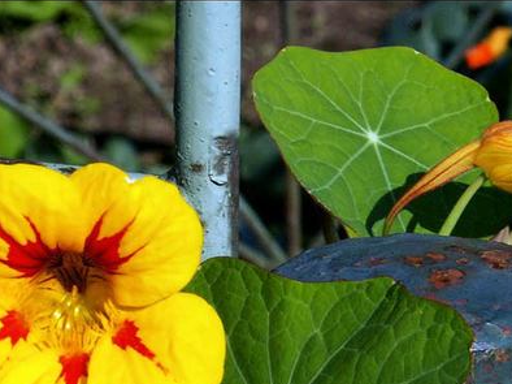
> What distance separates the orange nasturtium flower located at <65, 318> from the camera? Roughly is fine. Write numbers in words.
thirty-five centimetres
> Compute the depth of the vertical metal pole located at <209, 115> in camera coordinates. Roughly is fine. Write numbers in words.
thirty-six centimetres
